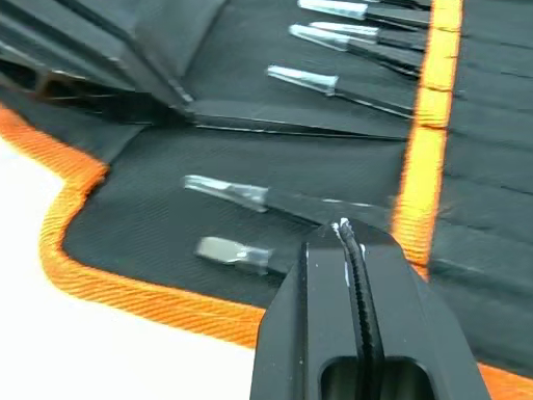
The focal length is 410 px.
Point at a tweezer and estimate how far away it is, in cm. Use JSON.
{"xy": [406, 62], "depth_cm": 13.9}
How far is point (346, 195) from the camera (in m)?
0.12
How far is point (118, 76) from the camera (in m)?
0.12
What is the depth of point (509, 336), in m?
0.09
